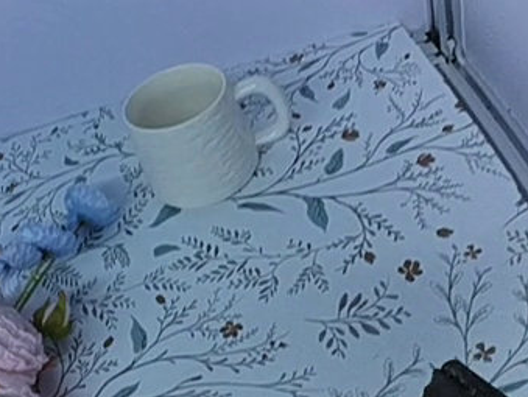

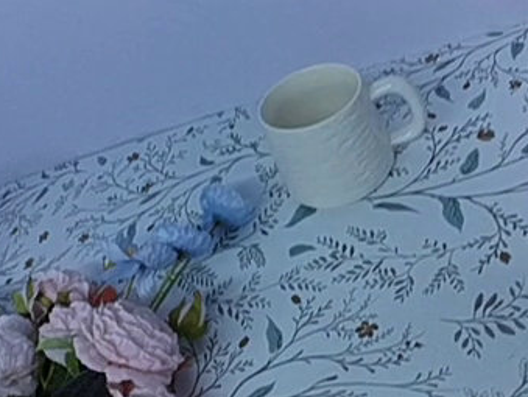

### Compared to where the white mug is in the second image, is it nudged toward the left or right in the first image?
left

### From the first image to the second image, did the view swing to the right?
no

